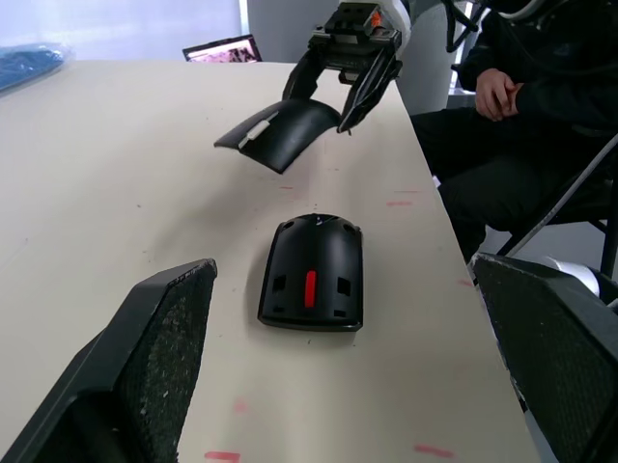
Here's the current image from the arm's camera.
depth order point <130, 221> vs point <112, 267> - farther ... point <130, 221>
depth order point <493, 78> vs point <586, 372> - farther ... point <493, 78>
depth order point <487, 266> vs point <584, 348> - farther ... point <487, 266>
point <301, 352> observed depth ... 20.1 cm
3D dist point <112, 267> to point <586, 372> ... 26.6 cm
